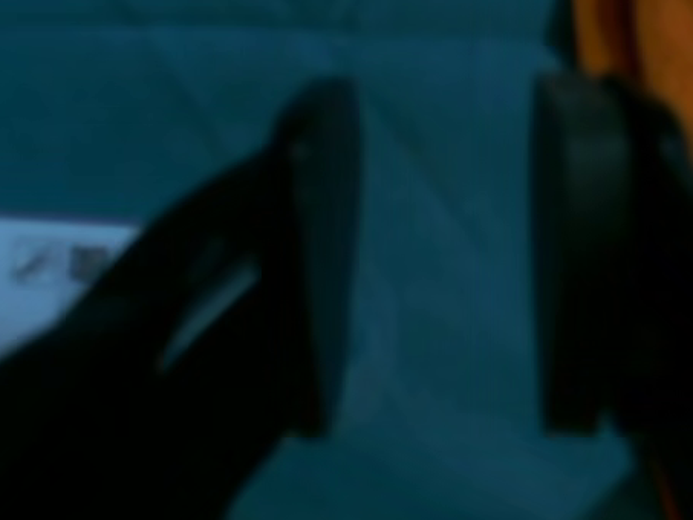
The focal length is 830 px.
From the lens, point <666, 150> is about 8.4 cm away.
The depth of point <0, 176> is 20.4 cm.
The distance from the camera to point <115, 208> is 20.1 cm.
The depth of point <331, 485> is 19.7 cm.
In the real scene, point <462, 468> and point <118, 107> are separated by 11.6 cm, point to point.
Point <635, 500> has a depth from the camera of 19.0 cm.
